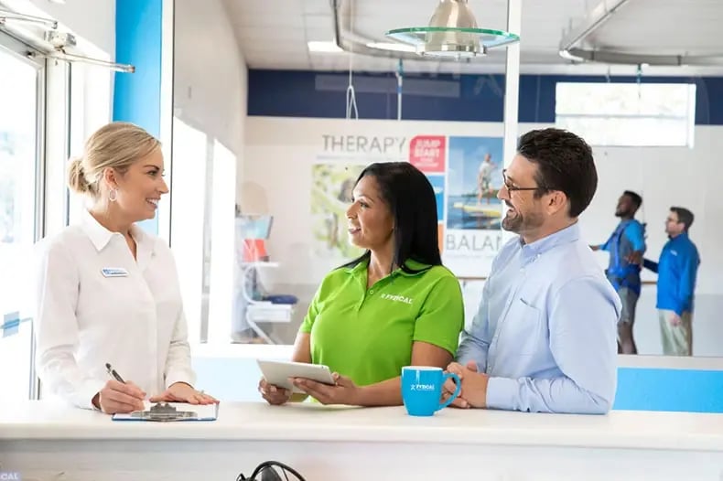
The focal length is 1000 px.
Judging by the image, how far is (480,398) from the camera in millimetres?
2227

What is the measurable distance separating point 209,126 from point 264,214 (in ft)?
1.69

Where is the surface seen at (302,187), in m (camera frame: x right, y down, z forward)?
(-0.30, -0.27, 5.00)

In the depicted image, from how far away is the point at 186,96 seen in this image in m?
4.88

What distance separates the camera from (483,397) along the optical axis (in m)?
2.23

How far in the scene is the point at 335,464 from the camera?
2.00 metres

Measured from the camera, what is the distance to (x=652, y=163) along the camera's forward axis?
502 cm

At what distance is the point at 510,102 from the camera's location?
16.2 feet

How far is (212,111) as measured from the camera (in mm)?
4957

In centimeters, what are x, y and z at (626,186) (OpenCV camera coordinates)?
(134, -27, 502)

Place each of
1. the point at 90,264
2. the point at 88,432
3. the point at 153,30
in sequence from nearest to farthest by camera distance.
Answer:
the point at 88,432, the point at 90,264, the point at 153,30

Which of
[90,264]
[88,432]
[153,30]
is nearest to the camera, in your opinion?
[88,432]

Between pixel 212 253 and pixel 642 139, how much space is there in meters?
2.24

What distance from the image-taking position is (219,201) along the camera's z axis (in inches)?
196

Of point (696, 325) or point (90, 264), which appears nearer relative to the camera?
point (90, 264)

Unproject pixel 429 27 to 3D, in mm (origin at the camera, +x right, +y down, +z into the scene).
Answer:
(201, -627, 2932)

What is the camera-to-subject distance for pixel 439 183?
16.5 ft

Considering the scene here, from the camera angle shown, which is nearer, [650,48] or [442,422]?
[442,422]

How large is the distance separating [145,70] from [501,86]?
1.74 metres

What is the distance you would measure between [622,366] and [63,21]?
309 centimetres

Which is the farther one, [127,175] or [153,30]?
[153,30]

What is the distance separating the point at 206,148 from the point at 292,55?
0.64 m

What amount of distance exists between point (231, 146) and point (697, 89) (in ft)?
7.81
